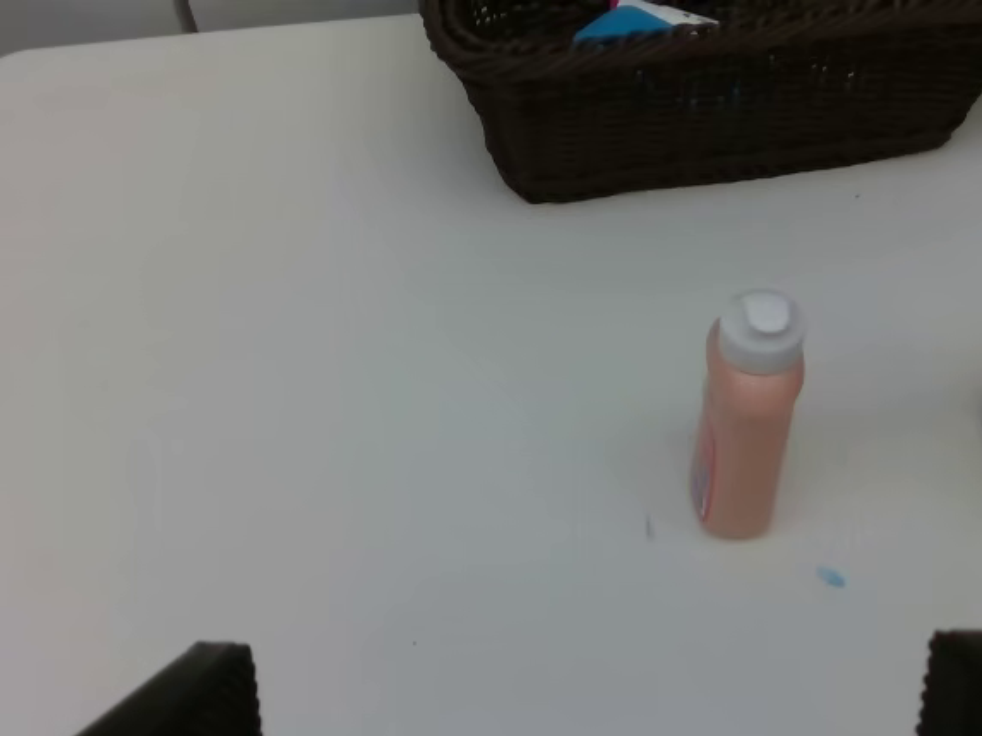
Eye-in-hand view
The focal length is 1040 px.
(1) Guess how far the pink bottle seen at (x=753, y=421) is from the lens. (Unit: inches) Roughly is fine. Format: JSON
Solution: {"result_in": 14}
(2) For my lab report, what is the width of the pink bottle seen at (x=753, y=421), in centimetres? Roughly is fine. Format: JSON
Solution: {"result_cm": 3}
